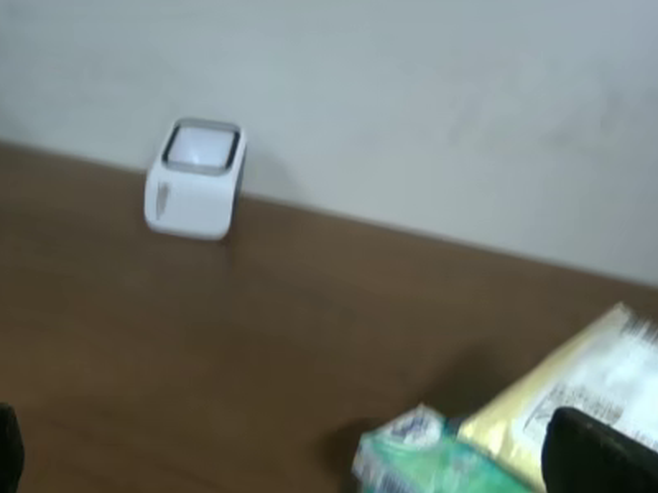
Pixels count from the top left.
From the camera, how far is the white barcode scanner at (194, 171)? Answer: It's about 54cm away.
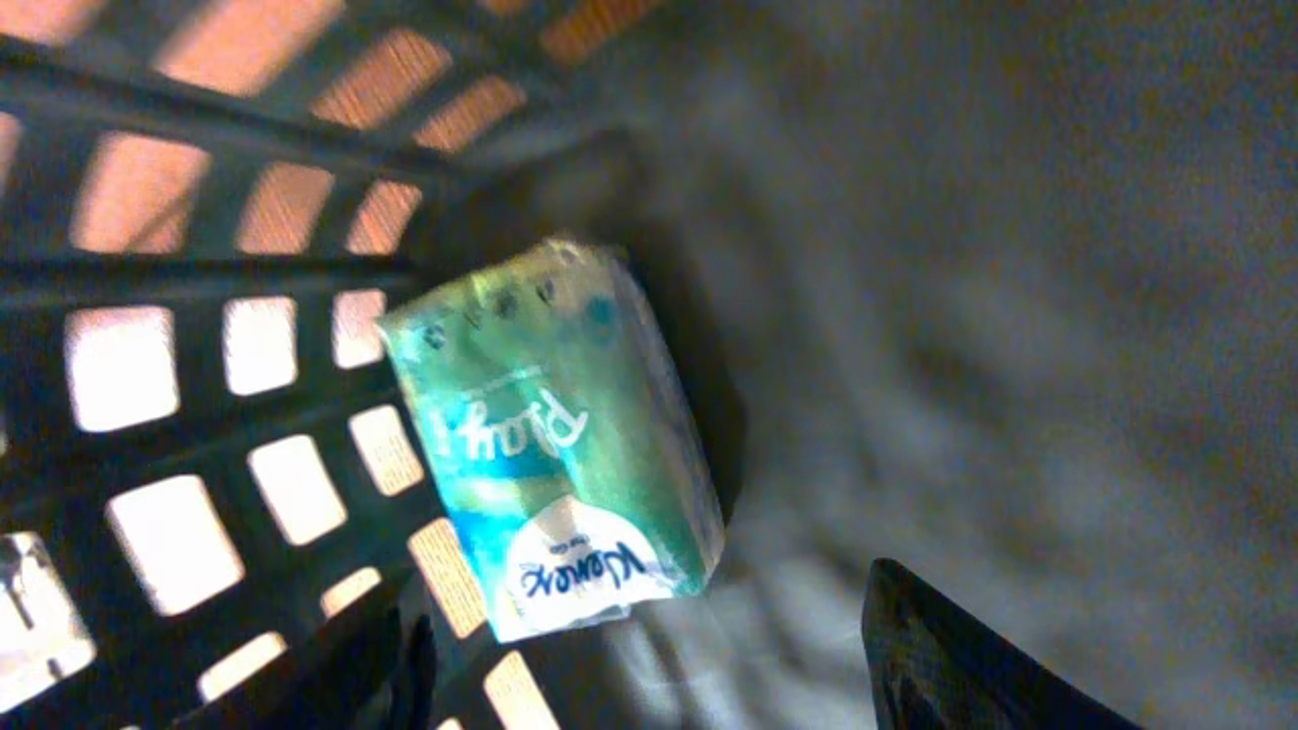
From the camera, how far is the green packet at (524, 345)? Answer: It's about 13cm away.
